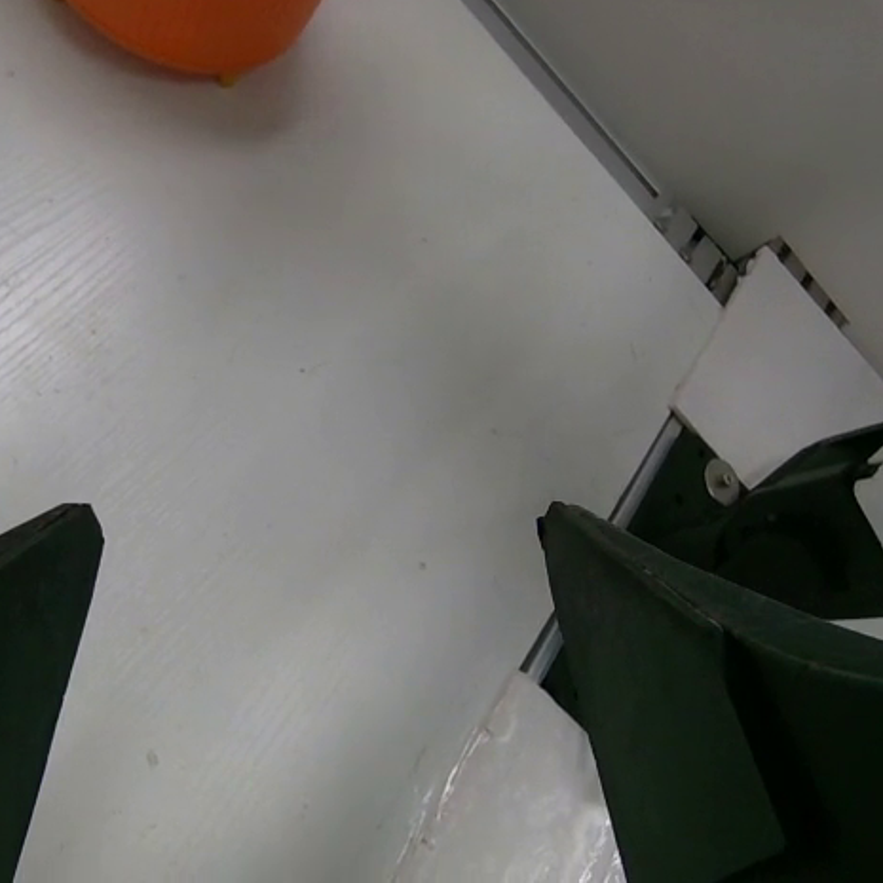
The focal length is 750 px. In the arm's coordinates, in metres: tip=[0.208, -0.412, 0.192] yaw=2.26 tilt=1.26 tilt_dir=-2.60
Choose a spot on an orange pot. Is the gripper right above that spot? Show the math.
Orange pot: at (215, 23)
Where the gripper would land: (152, 609)
Offset right in the image ≈ -0.005 m, after correcting for the viewing angle (in raw pixels, the point is right of the landing spot)
Offset up in the image ≈ 0.252 m
Image right, in the arm's axes = (cos(yaw), sin(yaw)) = (cos(2.26), sin(2.26)) = (-0.636, 0.772)
Image up, in the arm's axes = (-sin(yaw), cos(yaw)) = (-0.772, -0.636)
Move = offset right × image right + offset up × image up = -0.005 × (-0.636, 0.772) + 0.252 × (-0.772, -0.636) = (-0.191, -0.164) m
Target = tip + move = (0.208, -0.412) + (-0.191, -0.164) = (0.017, -0.576) m
Distance to move = √((-0.191)² + (-0.164)²) = 0.252 m
Lined up (within 0.02 m)? 0.252 ≥ 0.02, so no
